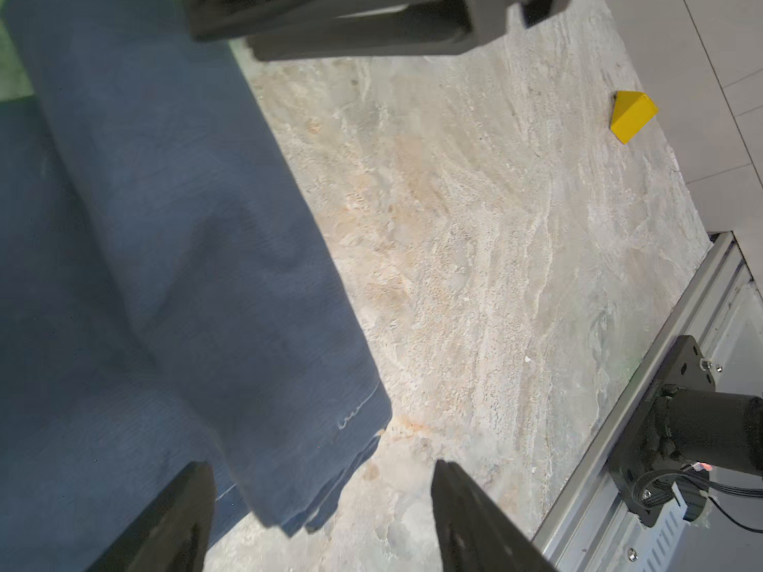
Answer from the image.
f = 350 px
Distance from the claw tips to the cloth at (99,320) is estimated at 13.7 cm.
